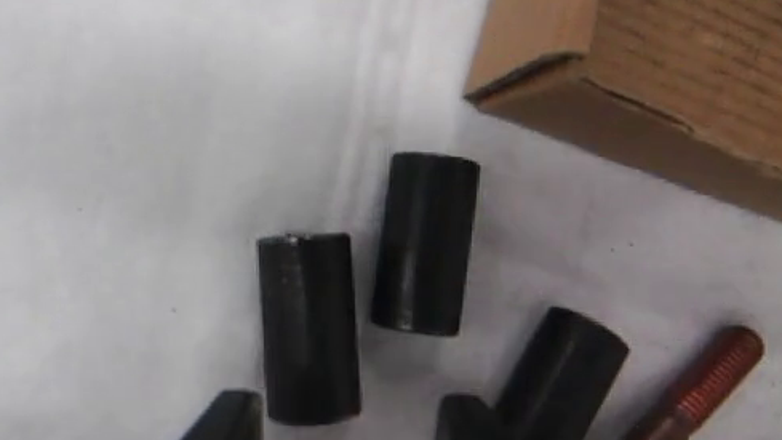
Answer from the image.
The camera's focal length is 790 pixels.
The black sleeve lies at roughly 14.1 cm from the camera.
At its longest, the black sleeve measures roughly 3.4 cm.
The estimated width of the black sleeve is 1.7 cm.
